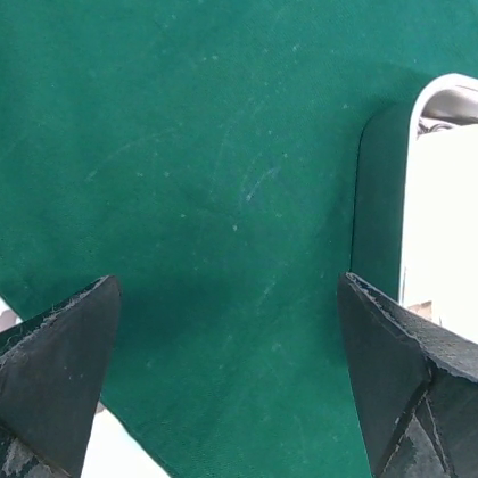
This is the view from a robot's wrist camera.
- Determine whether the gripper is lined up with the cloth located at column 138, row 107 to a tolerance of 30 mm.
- no
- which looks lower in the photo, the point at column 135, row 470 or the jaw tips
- the point at column 135, row 470
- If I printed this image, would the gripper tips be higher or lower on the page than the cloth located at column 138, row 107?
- lower
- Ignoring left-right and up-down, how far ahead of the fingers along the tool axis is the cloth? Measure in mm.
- 72 mm
